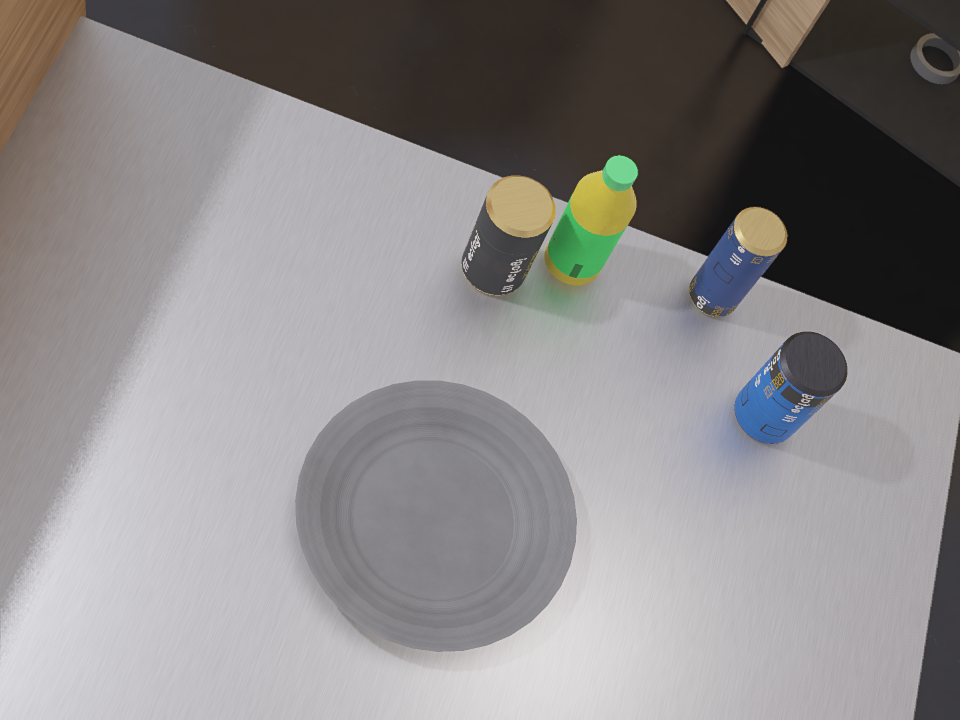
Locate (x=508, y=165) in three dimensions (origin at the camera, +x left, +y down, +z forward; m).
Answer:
(-0.047, -0.323, 2.376)

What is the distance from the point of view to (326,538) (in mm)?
1251

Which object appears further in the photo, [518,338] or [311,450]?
[518,338]

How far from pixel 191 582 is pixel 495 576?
266 millimetres

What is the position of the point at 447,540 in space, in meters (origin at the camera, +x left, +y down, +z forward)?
(0.029, 0.162, 1.285)

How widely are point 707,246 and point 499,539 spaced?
3.953ft

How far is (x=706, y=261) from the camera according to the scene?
141.4 centimetres

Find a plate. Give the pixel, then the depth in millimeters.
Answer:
(436, 515), 1293 millimeters

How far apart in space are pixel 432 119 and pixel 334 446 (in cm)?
119.9

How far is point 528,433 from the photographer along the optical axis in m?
1.327

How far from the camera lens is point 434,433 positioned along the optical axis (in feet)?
4.345

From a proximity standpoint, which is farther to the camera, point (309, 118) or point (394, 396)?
point (309, 118)

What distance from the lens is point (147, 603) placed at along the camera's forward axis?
1.209 meters

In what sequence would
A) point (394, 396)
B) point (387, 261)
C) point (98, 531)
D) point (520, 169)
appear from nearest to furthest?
point (98, 531)
point (394, 396)
point (387, 261)
point (520, 169)

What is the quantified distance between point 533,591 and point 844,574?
1.024 feet

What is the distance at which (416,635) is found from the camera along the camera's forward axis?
1.225 metres

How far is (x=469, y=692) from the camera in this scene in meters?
1.234

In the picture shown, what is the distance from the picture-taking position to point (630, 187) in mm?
1321
